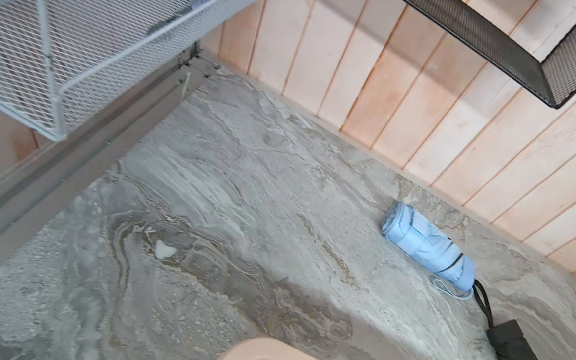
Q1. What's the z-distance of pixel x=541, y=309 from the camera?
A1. approx. 48 centimeters

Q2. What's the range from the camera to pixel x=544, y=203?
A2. approx. 52 centimeters

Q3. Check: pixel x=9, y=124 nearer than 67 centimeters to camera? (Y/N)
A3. Y

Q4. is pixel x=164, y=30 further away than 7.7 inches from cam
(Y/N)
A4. Y

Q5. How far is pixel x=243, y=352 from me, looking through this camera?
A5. approx. 21 centimeters

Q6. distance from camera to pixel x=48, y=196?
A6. approx. 39 centimeters

